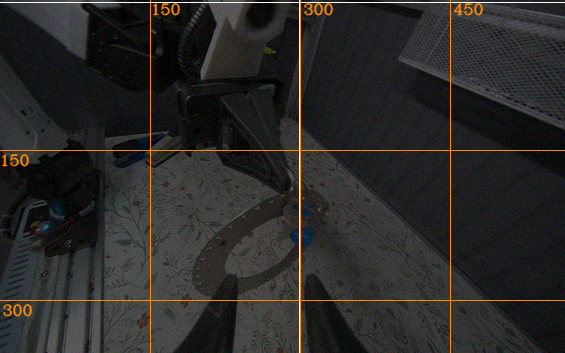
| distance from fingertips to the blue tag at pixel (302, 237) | 6 cm |
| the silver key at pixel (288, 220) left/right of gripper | Right |
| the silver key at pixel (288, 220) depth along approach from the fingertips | 6 cm |
